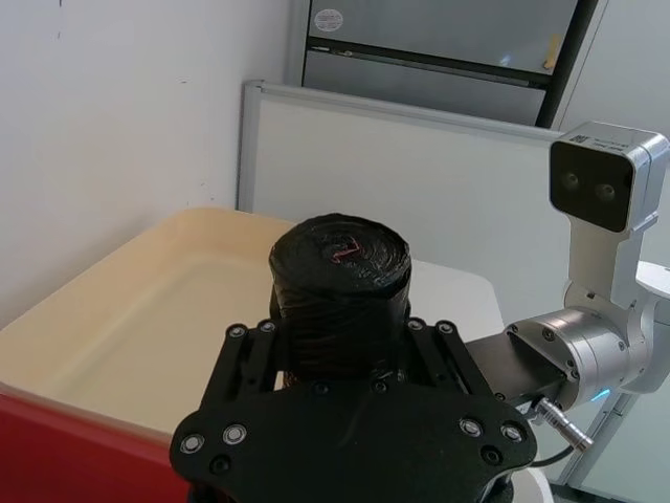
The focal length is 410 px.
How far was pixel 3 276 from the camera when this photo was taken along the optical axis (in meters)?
0.340

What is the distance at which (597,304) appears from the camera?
9.80 inches

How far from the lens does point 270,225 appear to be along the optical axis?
2.054 feet

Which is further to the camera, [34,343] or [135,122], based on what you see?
[135,122]

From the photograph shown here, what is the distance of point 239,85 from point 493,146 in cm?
48.4

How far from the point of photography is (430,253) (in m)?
0.870

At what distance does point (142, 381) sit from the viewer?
383mm

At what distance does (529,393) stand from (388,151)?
644mm

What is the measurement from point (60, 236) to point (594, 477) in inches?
50.83

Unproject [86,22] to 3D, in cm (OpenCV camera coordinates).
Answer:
(-22.3, -19.8, 36.4)

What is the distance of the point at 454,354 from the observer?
0.153 m

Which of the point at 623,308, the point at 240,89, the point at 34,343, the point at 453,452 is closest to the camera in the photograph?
the point at 453,452

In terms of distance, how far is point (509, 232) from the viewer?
32.81 inches

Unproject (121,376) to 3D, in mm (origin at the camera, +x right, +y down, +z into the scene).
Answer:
(-200, 122, 381)

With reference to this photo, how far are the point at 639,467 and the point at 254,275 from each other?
1096 mm

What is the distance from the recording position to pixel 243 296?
56.5 cm

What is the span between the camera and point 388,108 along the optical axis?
30.17 inches

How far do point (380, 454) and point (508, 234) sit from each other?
800 mm

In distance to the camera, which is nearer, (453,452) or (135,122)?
(453,452)

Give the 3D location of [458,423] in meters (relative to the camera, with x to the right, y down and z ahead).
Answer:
(0.035, 0.052, 0.119)

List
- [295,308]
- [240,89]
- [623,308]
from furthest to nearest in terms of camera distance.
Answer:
[240,89] → [623,308] → [295,308]

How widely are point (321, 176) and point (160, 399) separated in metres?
0.559

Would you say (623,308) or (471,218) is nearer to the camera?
(623,308)
